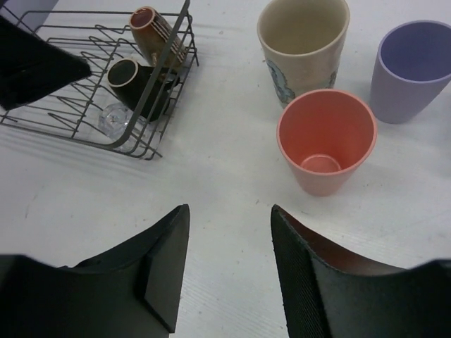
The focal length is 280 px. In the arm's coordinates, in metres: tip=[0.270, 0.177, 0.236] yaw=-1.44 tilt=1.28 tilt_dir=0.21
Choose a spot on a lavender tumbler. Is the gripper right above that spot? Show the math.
Lavender tumbler: pixel (412, 68)
Going straight down, the gripper lands at: (279, 252)
Error right in the image ≈ 0.178 m
Error up in the image ≈ 0.197 m
Image right, in the arm's axes = (cos(yaw), sin(yaw)) = (cos(-1.44), sin(-1.44)) = (0.130, -0.991)
Image up, in the arm's axes = (-sin(yaw), cos(yaw)) = (0.991, 0.130)
Move = error right × image right + error up × image up = 0.178 × (0.130, -0.991) + 0.197 × (0.991, 0.130) = (0.218, -0.151) m
Goal = tip + move = (0.270, 0.177) + (0.218, -0.151) = (0.488, 0.026) m
Distance to move = √(0.218² + (-0.151)²) = 0.265 m
Lined up (within 0.02 m)? 0.265 ≥ 0.02, so no
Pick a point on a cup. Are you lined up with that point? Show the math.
Cup: pixel (301, 33)
Going straight down, the gripper lands at: (279, 252)
Error right in the image ≈ 0.056 m
Error up in the image ≈ 0.241 m
Image right, in the arm's axes = (cos(yaw), sin(yaw)) = (cos(-1.44), sin(-1.44)) = (0.130, -0.991)
Image up, in the arm's axes = (-sin(yaw), cos(yaw)) = (0.991, 0.130)
Move = error right × image right + error up × image up = 0.056 × (0.130, -0.991) + 0.241 × (0.991, 0.130) = (0.246, -0.024) m
Goal = tip + move = (0.270, 0.177) + (0.246, -0.024) = (0.516, 0.153) m
Distance to move = √(0.246² + (-0.024)²) = 0.247 m
Lined up (within 0.02 m)? 0.247 ≥ 0.02, so no
